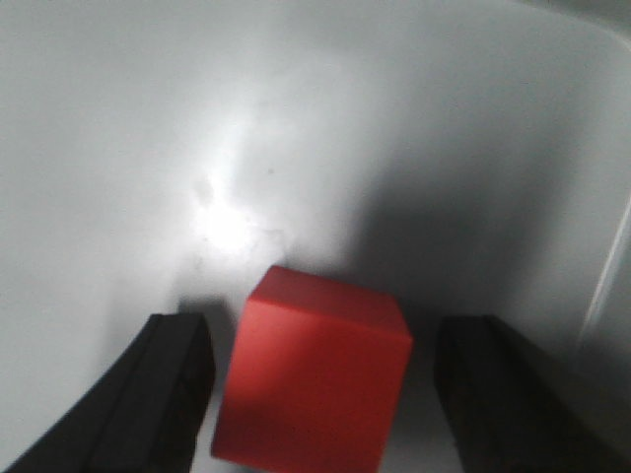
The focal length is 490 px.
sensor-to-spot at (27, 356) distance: 152mm
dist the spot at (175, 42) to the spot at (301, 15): 35mm
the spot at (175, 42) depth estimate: 137mm
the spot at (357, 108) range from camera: 135mm
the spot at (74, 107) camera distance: 142mm
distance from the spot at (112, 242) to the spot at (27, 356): 46mm
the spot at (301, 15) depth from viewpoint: 133mm
